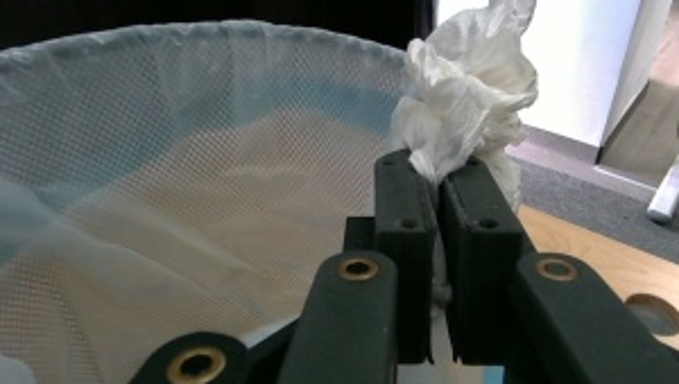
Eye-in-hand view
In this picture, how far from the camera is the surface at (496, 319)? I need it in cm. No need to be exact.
8cm
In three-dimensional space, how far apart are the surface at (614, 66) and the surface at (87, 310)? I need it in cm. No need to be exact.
171cm
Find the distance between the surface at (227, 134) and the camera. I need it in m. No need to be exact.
0.30m
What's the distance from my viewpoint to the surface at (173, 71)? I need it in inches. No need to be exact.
11in
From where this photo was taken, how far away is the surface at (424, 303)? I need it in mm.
82mm
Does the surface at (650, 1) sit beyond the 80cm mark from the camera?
yes
